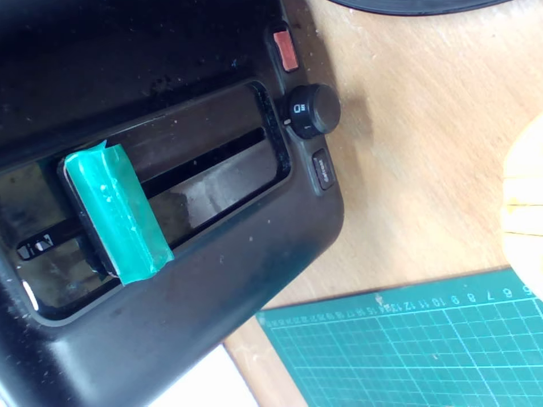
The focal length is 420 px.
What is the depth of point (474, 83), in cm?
25.0
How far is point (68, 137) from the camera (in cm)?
17.9
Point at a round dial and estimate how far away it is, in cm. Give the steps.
Position in the image: (313, 111)
Edges: (286, 114), (340, 107)
Apparent size = √((340 − 286)² + (114 − 107)²) = 54 px
Physical size ≈ 3.7 cm
Distance = focal length × physical size ÷ apparent size = 420 × 3.7 ÷ 54 = 28.8 cm
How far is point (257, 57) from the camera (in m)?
0.256
